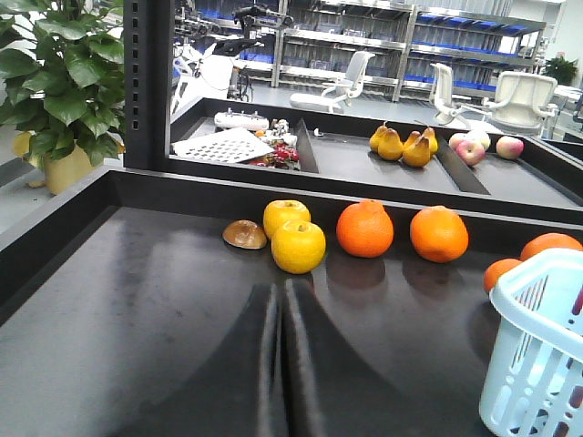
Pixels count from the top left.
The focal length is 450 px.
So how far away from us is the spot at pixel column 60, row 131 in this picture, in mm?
2169mm
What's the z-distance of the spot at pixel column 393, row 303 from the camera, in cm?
65.3cm
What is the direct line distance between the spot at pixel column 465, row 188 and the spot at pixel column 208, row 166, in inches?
27.1in
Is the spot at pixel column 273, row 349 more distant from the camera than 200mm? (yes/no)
no
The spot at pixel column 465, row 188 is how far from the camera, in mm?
1193mm
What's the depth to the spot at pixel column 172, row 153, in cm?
114.1cm
